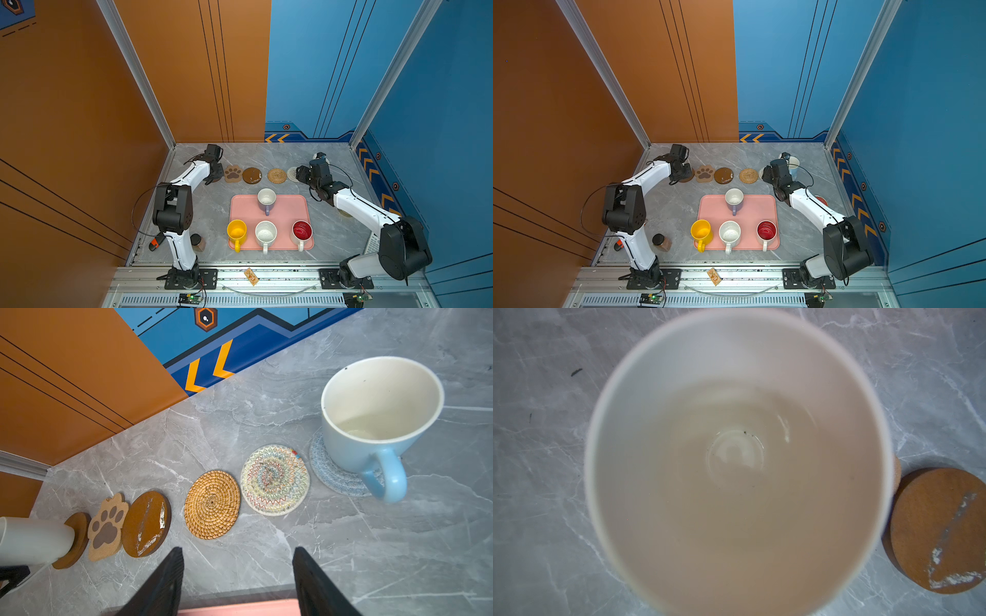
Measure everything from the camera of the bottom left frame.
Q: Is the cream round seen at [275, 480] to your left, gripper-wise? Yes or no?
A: No
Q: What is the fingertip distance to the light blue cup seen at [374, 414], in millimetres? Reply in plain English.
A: From the fingertips, the distance to the light blue cup seen at [374, 414] comes to 214 millimetres.
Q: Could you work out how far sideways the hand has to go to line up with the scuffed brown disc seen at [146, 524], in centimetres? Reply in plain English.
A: The TCP must translate sideways to align with the scuffed brown disc seen at [146, 524], by 16.9 centimetres to the left.
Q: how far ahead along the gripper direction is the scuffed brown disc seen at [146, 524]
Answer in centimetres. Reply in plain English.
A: Along where the gripper points, the separation between its tips and the scuffed brown disc seen at [146, 524] is 17.2 centimetres.
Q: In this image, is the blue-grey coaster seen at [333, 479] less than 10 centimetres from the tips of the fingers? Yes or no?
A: No
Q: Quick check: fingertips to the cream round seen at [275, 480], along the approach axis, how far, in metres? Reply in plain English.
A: The remaining forward travel before the fingers are even with the cream round seen at [275, 480] is 0.156 metres.
